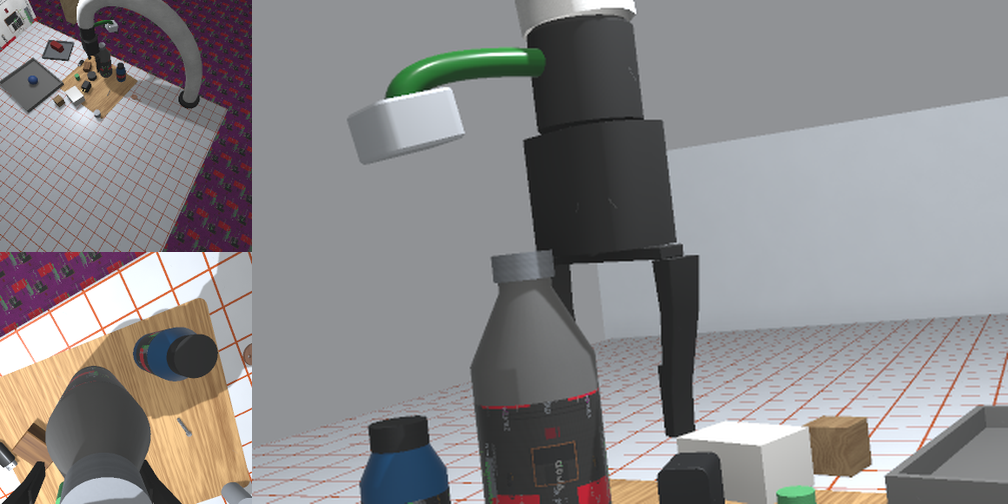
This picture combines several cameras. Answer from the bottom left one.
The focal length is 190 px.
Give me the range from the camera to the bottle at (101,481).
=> Roughly 53mm from the viewpoint.
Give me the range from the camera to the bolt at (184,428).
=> Roughly 246mm from the viewpoint.
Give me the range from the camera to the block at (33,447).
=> Roughly 191mm from the viewpoint.
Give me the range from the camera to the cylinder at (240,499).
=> Roughly 253mm from the viewpoint.
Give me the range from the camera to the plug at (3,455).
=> Roughly 199mm from the viewpoint.
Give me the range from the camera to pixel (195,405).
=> Roughly 249mm from the viewpoint.
